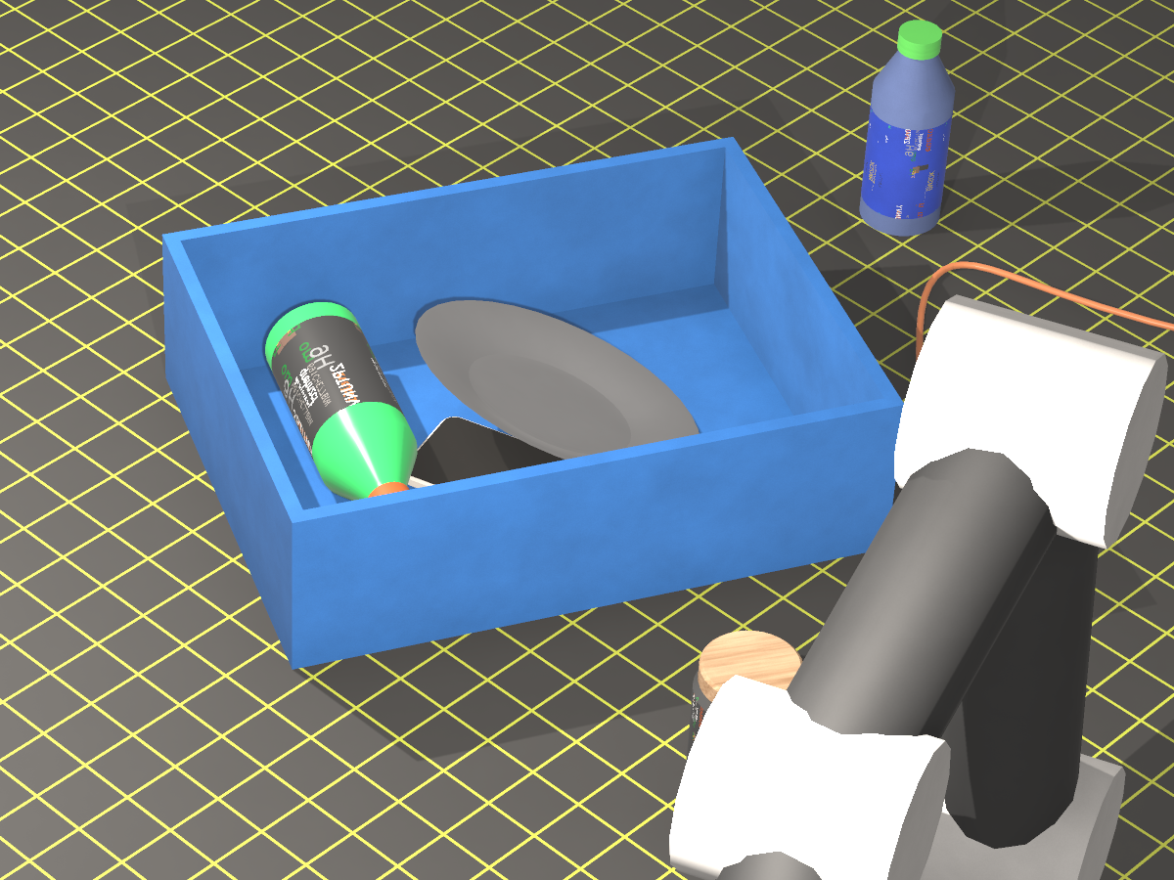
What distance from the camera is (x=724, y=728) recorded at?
195.9 centimetres

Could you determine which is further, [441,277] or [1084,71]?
[1084,71]

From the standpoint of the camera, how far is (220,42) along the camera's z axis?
121.60 inches

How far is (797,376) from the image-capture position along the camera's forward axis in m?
2.755

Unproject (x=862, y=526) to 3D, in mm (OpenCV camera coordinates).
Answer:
(177, 56, 2660)

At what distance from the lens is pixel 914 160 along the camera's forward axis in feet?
9.513

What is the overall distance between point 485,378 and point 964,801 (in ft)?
1.946

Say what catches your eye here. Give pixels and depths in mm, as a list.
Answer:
- bottle [341, 402]: 2665 mm

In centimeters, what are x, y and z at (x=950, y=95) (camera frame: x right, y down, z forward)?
(25.3, -24.0, 288.5)

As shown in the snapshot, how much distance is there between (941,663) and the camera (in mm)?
1971

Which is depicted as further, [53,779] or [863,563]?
[53,779]

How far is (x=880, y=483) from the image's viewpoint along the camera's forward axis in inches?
103.98

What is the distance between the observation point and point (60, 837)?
8.027ft

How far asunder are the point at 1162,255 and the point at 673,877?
72.2cm

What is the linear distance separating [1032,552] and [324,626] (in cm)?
67.6

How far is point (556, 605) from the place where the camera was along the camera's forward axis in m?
2.611

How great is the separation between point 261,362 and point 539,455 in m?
0.210

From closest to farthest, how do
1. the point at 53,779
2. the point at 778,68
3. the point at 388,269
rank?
the point at 53,779 < the point at 388,269 < the point at 778,68
